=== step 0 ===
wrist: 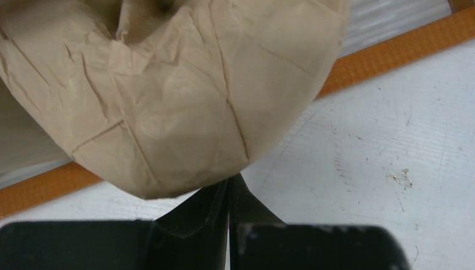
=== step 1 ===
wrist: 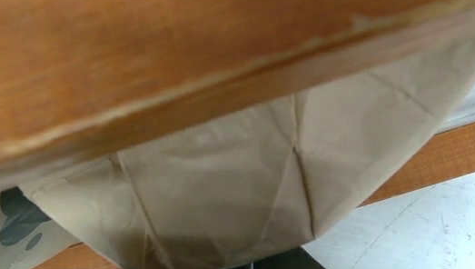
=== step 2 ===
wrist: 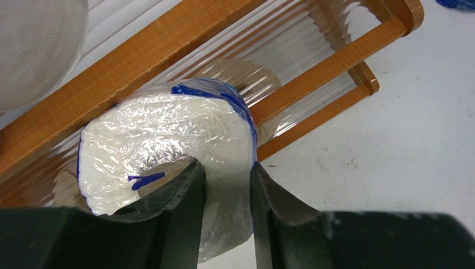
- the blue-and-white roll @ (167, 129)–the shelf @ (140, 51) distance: 4 cm
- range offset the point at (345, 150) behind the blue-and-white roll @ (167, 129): 25 cm
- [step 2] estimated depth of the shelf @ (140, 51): 11 cm
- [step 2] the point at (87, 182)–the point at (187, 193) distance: 8 cm
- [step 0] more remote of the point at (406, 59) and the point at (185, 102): The point at (406, 59)
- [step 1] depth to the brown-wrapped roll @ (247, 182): 7 cm
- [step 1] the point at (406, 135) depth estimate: 7 cm
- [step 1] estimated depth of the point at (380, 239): 18 cm
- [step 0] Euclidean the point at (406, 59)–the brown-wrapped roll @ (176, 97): 17 cm
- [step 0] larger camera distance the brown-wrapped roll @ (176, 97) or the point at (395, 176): The point at (395, 176)
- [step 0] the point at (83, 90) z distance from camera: 7 cm
